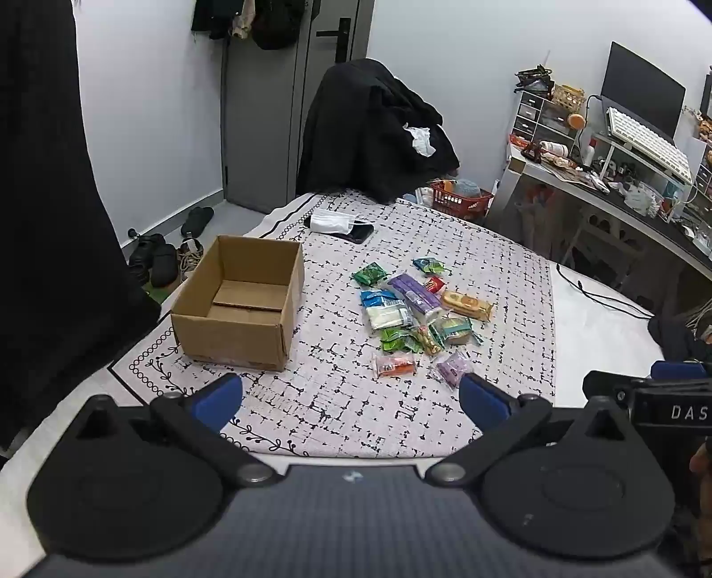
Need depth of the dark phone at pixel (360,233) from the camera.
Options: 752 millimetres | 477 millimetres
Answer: 752 millimetres
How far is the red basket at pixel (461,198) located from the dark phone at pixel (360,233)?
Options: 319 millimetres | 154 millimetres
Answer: 319 millimetres
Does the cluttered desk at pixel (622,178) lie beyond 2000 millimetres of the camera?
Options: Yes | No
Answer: No
